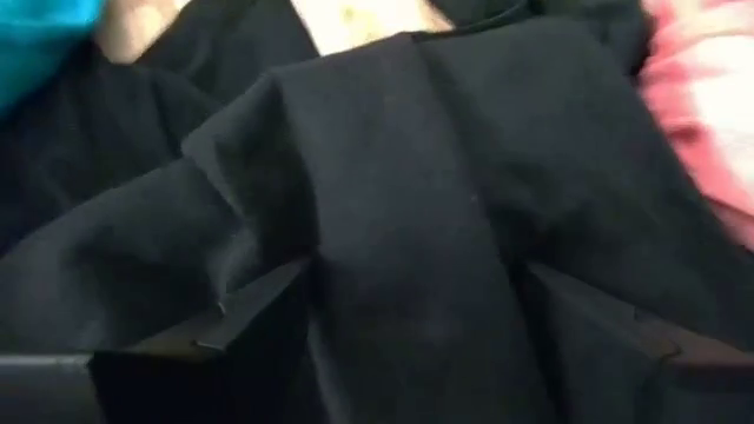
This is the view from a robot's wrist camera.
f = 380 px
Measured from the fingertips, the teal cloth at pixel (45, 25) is 17 cm away.
